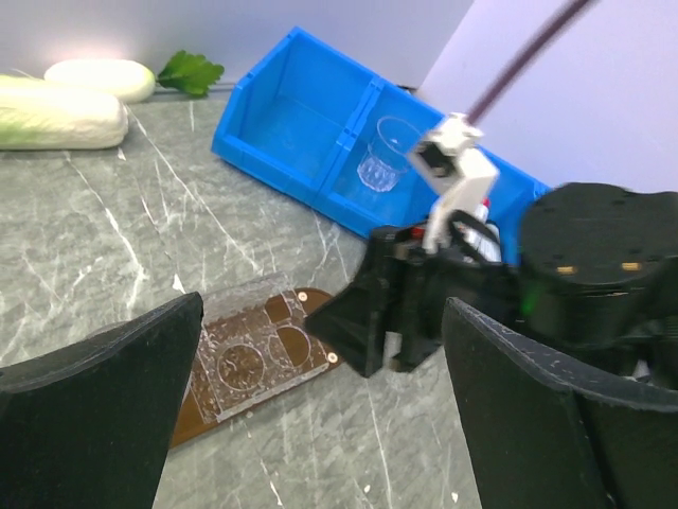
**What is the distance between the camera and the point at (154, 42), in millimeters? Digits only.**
561

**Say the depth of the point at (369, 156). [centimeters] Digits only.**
64.1

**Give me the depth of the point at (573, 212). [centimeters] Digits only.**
17.7

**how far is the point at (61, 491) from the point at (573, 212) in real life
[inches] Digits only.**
7.6

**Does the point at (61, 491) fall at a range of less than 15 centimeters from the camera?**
Yep

